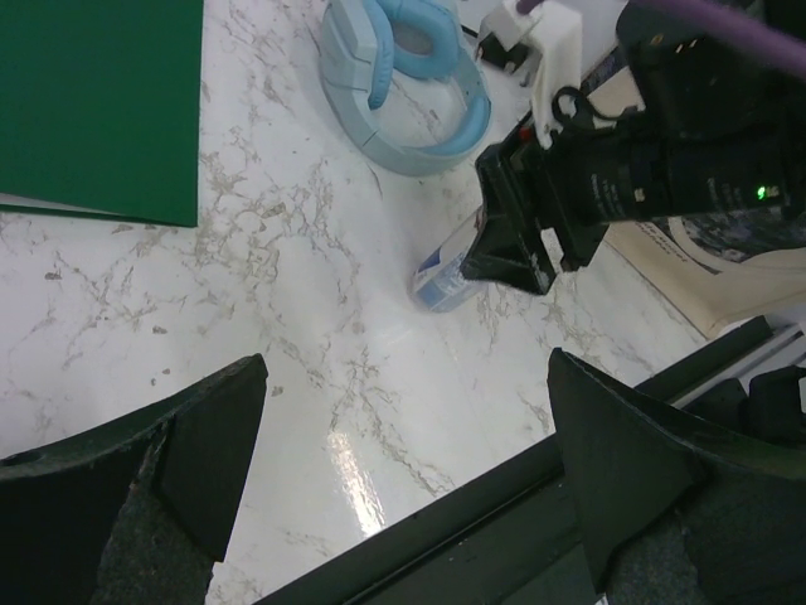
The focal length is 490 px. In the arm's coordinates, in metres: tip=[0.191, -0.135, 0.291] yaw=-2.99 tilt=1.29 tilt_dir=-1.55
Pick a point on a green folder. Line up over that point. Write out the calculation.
Green folder: pixel (102, 74)
Where the gripper would land: (270, 451)
Error right in the picture: about -0.172 m
Error up in the picture: about 0.296 m
Picture right, in the arm's axes = (cos(yaw), sin(yaw)) = (cos(-2.99), sin(-2.99)) = (-0.989, -0.151)
Picture up, in the arm's axes = (-sin(yaw), cos(yaw)) = (0.151, -0.989)
Move = error right * picture right + error up * picture up = -0.172 * (-0.989, -0.151) + 0.296 * (0.151, -0.989) = (0.215, -0.267) m
Target = tip + move = (0.191, -0.135) + (0.215, -0.267) = (0.406, -0.402) m
Length of the move = sqrt(0.215^2 + (-0.267)^2) = 0.343 m
Lined up already (within 0.02 m)? 0.343 >= 0.02, so no
